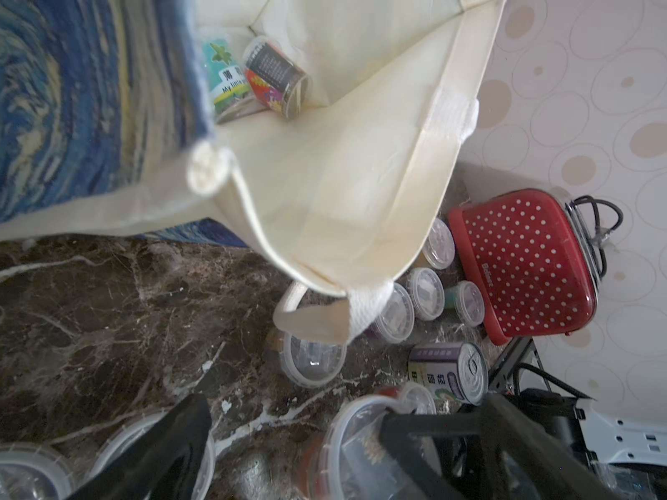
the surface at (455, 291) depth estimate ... 44.6 centimetres.
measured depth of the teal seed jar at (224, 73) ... 28.4 centimetres.
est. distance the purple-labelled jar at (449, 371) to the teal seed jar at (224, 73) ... 41.6 centimetres.
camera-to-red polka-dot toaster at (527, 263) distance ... 48.1 centimetres.
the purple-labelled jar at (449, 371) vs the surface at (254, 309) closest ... The surface at (254, 309).
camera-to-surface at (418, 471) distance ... 14.3 centimetres.
